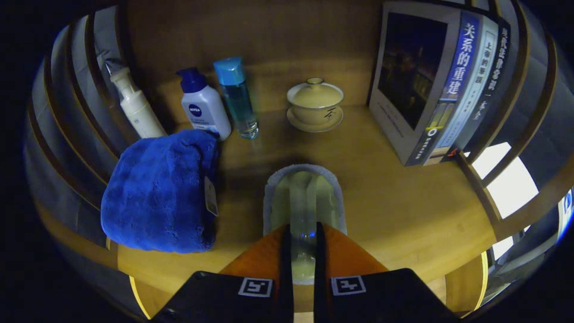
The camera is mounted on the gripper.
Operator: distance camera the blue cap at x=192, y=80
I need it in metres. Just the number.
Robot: 0.215
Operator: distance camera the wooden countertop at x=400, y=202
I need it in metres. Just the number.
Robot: 0.184
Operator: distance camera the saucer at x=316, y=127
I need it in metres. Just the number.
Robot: 0.272
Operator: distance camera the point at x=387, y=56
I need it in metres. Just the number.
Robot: 0.187
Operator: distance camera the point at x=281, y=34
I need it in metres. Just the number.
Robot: 0.223
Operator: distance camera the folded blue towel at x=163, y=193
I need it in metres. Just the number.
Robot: 0.159
